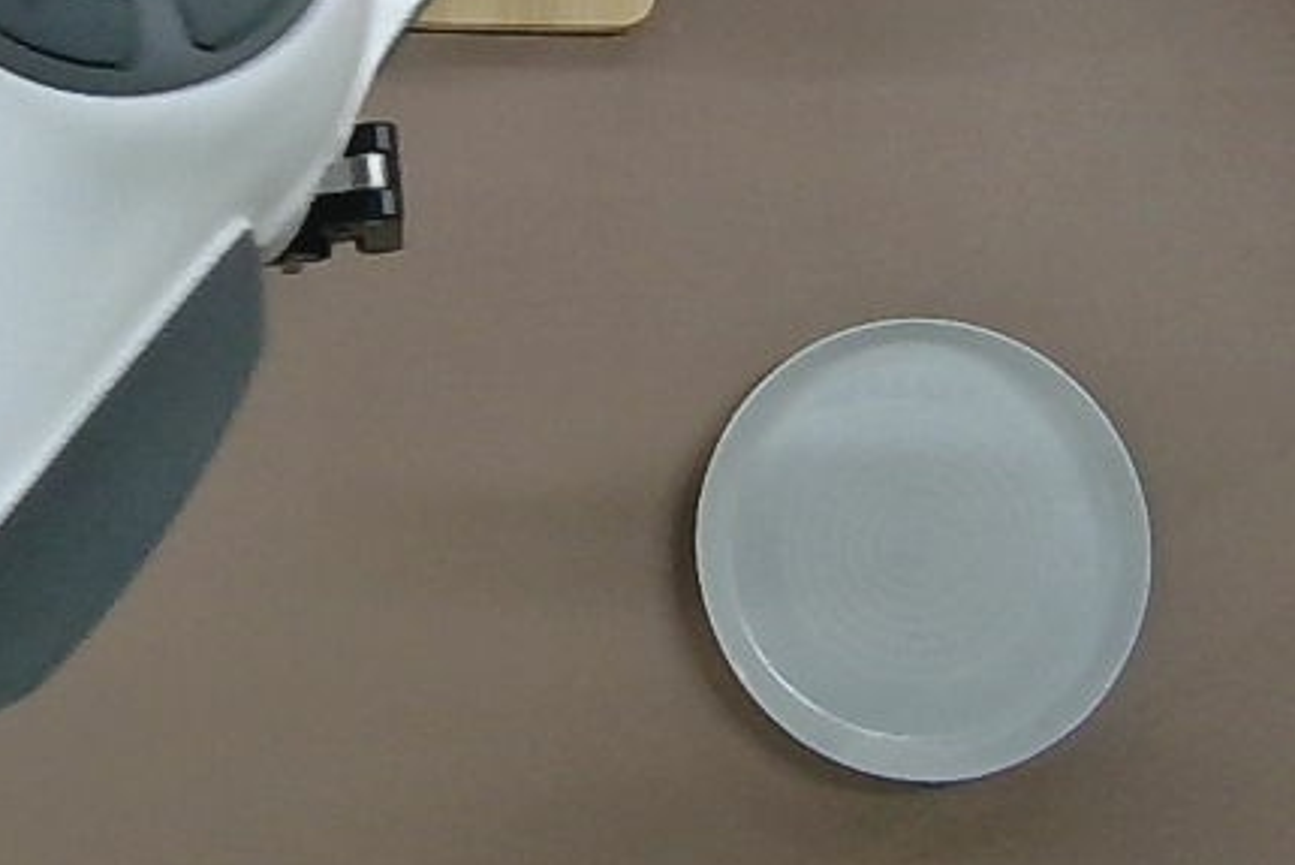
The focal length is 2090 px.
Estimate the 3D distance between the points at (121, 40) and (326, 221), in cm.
30.5
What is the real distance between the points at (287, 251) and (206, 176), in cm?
26.7
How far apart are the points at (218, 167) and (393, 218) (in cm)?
23.7
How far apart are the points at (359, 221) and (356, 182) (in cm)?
1.2
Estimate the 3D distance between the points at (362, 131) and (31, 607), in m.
0.25
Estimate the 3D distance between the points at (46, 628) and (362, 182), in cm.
23.8
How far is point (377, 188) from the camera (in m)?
0.56
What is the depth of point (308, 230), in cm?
60.5
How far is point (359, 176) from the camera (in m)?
0.56
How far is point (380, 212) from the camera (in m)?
0.56
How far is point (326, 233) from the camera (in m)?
0.60
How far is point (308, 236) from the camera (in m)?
0.60
